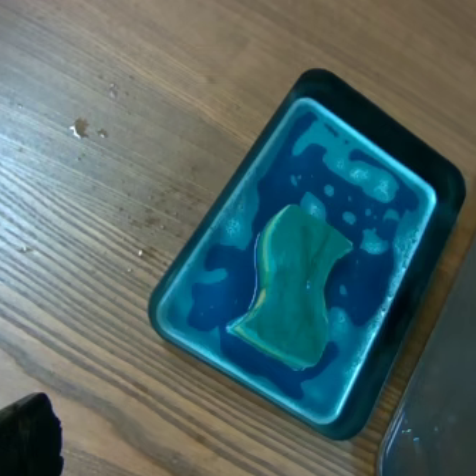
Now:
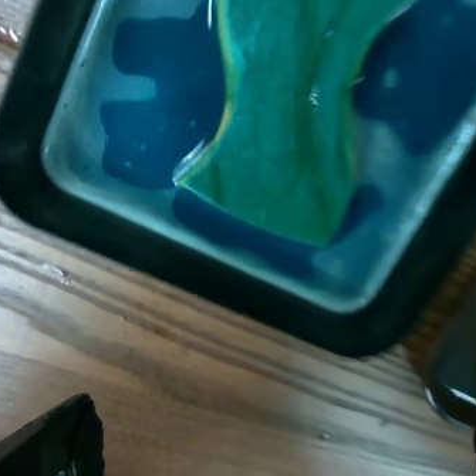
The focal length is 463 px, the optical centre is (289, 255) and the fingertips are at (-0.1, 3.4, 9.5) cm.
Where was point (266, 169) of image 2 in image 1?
[287, 319]
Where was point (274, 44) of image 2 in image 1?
[292, 261]
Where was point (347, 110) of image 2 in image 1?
[323, 298]
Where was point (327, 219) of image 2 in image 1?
[316, 353]
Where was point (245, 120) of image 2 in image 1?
[275, 295]
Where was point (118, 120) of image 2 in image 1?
[201, 293]
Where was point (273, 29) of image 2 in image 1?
[291, 255]
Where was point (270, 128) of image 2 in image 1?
[289, 299]
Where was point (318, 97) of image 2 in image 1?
[310, 288]
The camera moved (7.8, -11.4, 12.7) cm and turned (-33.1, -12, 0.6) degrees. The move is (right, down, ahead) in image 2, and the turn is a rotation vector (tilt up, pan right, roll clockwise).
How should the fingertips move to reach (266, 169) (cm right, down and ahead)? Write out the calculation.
Match in image 1: (287, 319)
Lens distortion: small
Corrected for the turn = (287, 319) rotated by (33.1, 12, -0.6) degrees = (392, 33)
Shift in y = 33 − 169 = -136 px
Pixels from centre = 33 − 255 = -222 px
Depth = (focal length × move down − pixels from centre × move ahead) ÷ shift = (463 × (-11.4) − (-222) × 12.7) ÷ (-136) = (-5278.2 − (-2819.4)) ÷ (-136) = -2458.8 ÷ (-136) = 18.1 cm
Right of the camera = (x − centre x) × depth ÷ focal length = (266 − 289) × 18.1 ÷ 463 = -0.9 cm
Down from the camera = (y − centre y) × depth ÷ focal length = (169 − 255) × 18.1 ÷ 463 = -3.4 cm
Offset = (right, down, depth) − fingertips = (-0.9, -3.4, 18.1) − (-0.1, 3.4, 9.5) = (-0.8, -6.8, 8.6) cm
Between the fingers? no
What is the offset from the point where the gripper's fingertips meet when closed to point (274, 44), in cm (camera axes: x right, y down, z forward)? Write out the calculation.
Match in image 1: (292, 261)
Lens distortion: small
Corrected for the turn = (292, 261) rotated by (33.1, 12, -0.6) degrees = (402, -44)
Shift in x = 402 − 274 = 128 px
Pixels from centre = 402 − 289 = 113 px
Depth = (focal length × move right − pixels from centre × move ahead) ÷ shift = (463 × 7.8 − 113 × 12.7) ÷ 128 = (3611.4 − 1435.1) ÷ 128 = 2176.3 ÷ 128 = 17.0 cm
Right of the camera = (x − centre x) × depth ÷ focal length = (274 − 289) × 17.0 ÷ 463 = -0.6 cm
Down from the camera = (y − centre y) × depth ÷ focal length = (44 − 255) × 17.0 ÷ 463 = -7.7 cm
Offset = (right, down, depth) − fingertips = (-0.6, -7.7, 17.0) − (-0.1, 3.4, 9.5) = (-0.5, -11.1, 7.5) cm
Between the fingers? no
